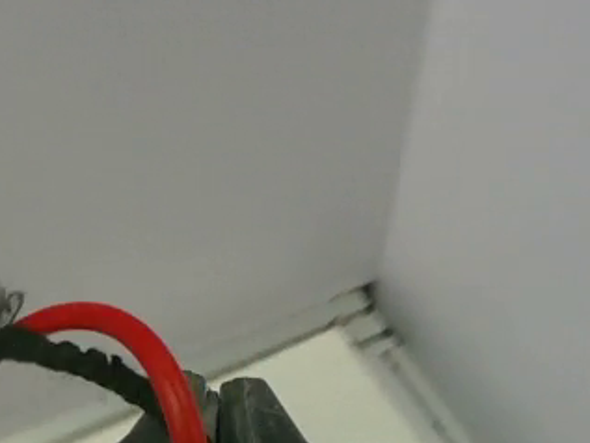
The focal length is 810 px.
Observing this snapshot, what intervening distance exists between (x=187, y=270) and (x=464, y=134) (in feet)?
0.736

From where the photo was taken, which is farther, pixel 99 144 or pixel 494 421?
pixel 494 421

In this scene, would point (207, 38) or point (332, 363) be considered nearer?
point (207, 38)

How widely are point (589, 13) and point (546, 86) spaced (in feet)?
0.179

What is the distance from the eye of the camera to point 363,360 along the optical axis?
69.9 cm

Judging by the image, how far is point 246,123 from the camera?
538 millimetres

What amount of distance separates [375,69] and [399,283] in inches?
9.16

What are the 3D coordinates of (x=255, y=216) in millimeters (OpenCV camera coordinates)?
(-30, -3, 612)

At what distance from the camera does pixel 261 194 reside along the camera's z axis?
1.957 feet

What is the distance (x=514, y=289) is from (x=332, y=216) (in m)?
0.157

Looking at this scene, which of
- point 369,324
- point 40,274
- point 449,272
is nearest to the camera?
point 40,274

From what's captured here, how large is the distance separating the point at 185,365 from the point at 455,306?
23.3cm

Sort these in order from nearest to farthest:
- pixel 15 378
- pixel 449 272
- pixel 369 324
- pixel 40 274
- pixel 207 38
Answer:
pixel 207 38
pixel 40 274
pixel 15 378
pixel 449 272
pixel 369 324

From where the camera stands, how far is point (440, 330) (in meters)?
0.697

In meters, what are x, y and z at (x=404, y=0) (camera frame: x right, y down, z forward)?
(0.069, -0.141, 0.539)

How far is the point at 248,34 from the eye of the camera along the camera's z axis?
48.8 centimetres

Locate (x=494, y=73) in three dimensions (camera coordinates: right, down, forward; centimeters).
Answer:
(12.5, -9.3, 53.2)

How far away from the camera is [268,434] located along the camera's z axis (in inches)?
4.14

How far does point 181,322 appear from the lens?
0.656 m

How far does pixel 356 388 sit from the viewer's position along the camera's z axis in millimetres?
679

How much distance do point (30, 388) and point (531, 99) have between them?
0.412 m

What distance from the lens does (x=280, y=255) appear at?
663 millimetres

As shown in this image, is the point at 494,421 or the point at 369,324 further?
the point at 369,324
